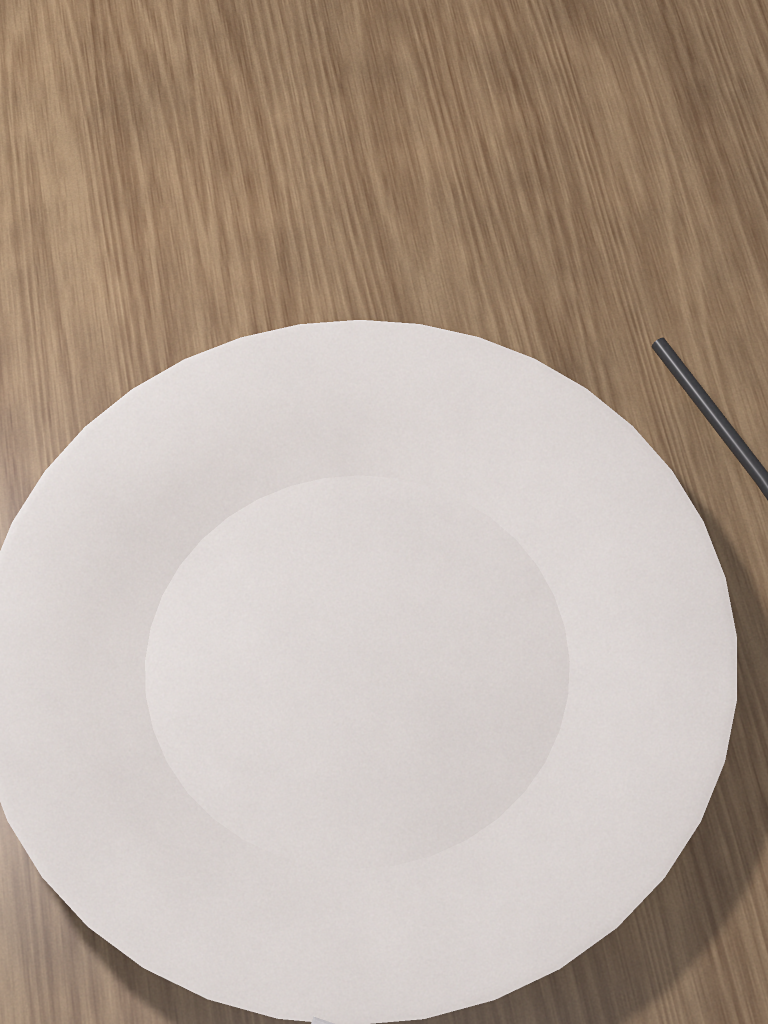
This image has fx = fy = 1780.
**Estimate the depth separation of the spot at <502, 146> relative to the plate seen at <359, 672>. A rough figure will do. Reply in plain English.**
Just about 0.11 m.

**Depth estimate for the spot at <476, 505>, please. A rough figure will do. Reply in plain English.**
Roughly 0.61 m from the viewpoint.

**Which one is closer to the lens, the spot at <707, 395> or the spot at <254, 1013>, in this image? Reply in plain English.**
Should be the spot at <254, 1013>.

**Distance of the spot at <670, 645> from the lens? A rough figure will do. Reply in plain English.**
I'd say 0.57 m.

